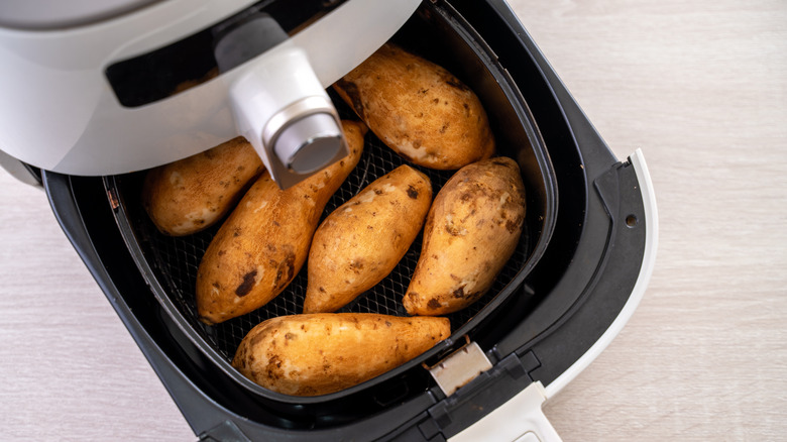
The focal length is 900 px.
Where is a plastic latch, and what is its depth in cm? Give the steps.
Location: (460, 367)
Edges: (437, 382), (482, 353)
Span in pixels = sqrt((482 - 437)^2 + (382 - 353)^2) = 54 px
Actual span ≈ 2.7 cm
Distance from the camera = focal length * actual span / span in pixels = 900 * 2.7 / 54 = 45.0 cm
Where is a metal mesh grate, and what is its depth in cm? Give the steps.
Location: (290, 301)
Edges: (153, 267), (529, 237)
Span in pixels = sqrt((529 - 153)^2 + (267 - 237)^2) = 377 px
Actual span ≈ 21.9 cm
Distance from the camera = focal length * actual span / span in pixels = 900 * 21.9 / 377 = 52.3 cm
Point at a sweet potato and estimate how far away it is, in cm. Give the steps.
Location: (333, 349)
Edges: (232, 363), (450, 333)
Span in pixels = sqrt((450 - 232)^2 + (363 - 333)^2) = 220 px
Actual span ≈ 11.6 cm
Distance from the camera = focal length * actual span / span in pixels = 900 * 11.6 / 220 = 47.5 cm
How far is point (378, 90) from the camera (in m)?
0.513
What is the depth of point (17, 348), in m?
0.611
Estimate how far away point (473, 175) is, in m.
0.499
